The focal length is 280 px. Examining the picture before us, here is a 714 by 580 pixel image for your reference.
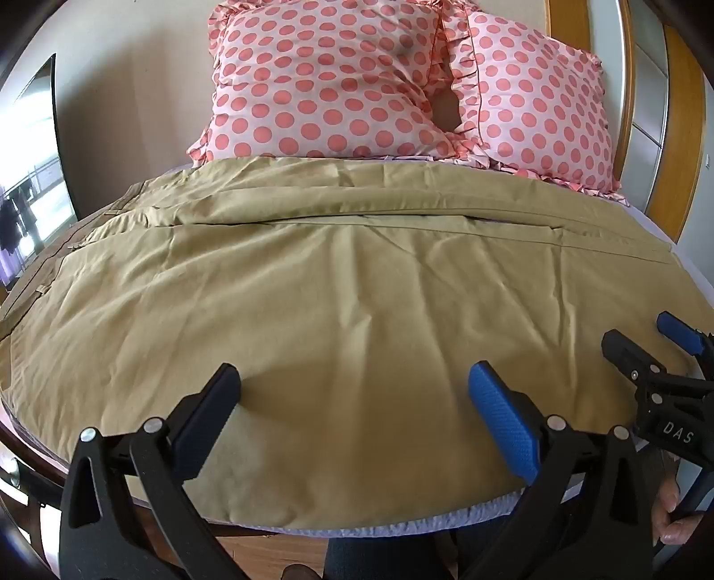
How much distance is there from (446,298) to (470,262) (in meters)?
0.05

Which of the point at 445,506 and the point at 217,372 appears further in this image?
the point at 217,372

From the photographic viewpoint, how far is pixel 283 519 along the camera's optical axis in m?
0.07

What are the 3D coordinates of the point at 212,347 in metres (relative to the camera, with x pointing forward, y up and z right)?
(0.124, -0.029, -0.074)

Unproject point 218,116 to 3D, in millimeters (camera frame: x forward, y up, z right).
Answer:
(342, 289, -228)

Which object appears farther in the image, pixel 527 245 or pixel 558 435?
pixel 527 245

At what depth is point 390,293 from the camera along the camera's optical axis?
6.19 inches

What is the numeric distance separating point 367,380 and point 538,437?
75 millimetres

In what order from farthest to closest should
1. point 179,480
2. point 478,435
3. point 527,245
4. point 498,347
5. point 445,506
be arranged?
point 527,245 → point 498,347 → point 478,435 → point 445,506 → point 179,480

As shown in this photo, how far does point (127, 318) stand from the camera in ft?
0.43

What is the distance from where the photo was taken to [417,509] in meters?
0.07

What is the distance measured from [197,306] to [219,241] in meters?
0.07

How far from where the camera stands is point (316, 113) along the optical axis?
13.67 inches

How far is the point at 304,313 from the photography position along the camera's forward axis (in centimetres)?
14.5

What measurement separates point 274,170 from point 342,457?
31.3 cm

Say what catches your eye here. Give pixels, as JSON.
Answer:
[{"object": "window", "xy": [27, 179]}]

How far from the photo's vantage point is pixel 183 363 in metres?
0.12

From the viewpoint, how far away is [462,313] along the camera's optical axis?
0.474 ft
